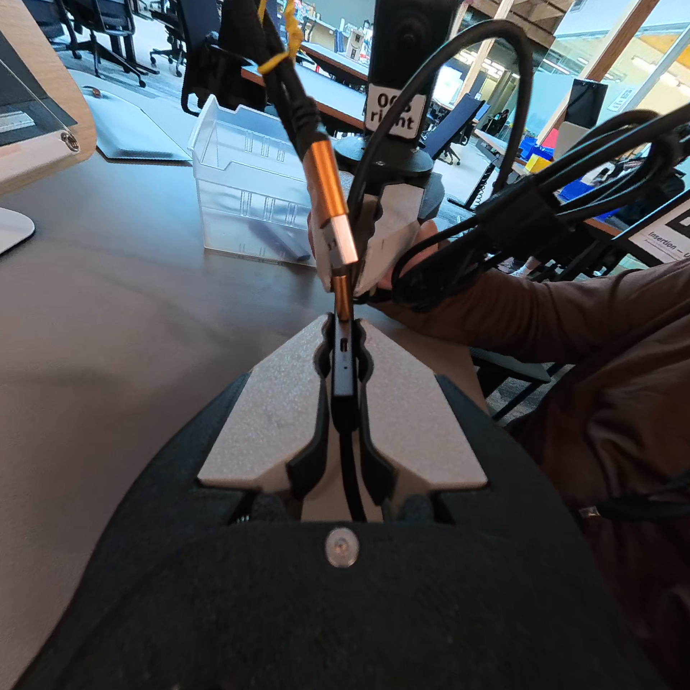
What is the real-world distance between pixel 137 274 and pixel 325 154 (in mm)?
260

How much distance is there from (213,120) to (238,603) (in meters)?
0.499

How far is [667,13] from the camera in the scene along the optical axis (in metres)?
3.461

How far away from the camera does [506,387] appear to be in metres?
1.591

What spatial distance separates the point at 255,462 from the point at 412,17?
0.234 m

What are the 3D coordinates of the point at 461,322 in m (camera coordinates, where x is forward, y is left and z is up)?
(0.366, -0.148, 0.028)

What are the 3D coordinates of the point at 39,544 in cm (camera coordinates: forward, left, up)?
(14.0, 14.7, -9.6)

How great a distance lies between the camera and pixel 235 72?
5.022ft

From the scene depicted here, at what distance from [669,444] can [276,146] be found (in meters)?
0.570

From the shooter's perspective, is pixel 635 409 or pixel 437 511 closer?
pixel 437 511

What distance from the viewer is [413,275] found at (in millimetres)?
146

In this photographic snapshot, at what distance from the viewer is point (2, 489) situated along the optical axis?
148 millimetres

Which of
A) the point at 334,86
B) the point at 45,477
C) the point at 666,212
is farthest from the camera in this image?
the point at 334,86

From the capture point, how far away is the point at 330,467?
0.691 ft

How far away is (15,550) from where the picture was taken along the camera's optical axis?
5.35 inches

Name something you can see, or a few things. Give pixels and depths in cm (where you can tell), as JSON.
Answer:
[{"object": "orange-sleeved plug", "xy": [341, 295], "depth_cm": 12.5}, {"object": "grey table", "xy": [112, 298], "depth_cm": 24.5}, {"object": "thin grey hub", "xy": [343, 373], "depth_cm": 10.8}, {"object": "brown sleeve", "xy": [523, 317], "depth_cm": 36.4}, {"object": "clear plastic bin", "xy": [246, 194]}]

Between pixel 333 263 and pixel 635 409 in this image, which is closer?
pixel 333 263

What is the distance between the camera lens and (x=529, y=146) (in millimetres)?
2593
